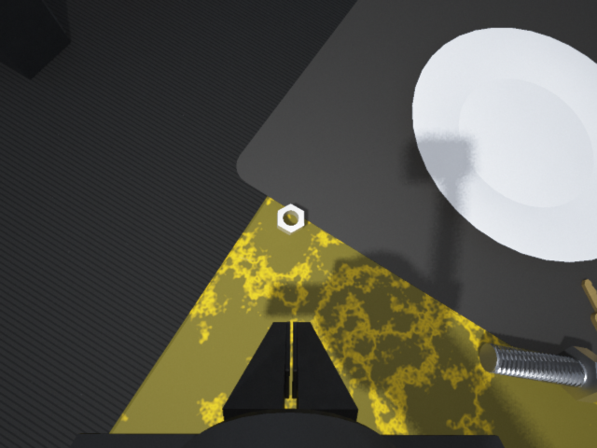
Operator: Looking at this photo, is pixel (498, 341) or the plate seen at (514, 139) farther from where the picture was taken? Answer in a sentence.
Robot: Seen from the camera, of pixel (498, 341) and the plate seen at (514, 139) the further one is the plate seen at (514, 139).
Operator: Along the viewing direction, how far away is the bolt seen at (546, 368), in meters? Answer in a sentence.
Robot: The distance between the lens and the bolt seen at (546, 368) is 0.215 m.
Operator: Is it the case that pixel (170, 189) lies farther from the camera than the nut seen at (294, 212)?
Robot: Yes
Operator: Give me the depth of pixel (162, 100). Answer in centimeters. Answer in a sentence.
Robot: Seen from the camera, pixel (162, 100) lies at a depth of 131.2 cm.
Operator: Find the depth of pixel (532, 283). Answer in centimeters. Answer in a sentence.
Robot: Looking through the camera, pixel (532, 283) is about 25.7 cm away.
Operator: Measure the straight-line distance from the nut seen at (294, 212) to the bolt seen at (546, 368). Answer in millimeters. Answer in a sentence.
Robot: The actual distance between the nut seen at (294, 212) and the bolt seen at (546, 368) is close to 203 mm.
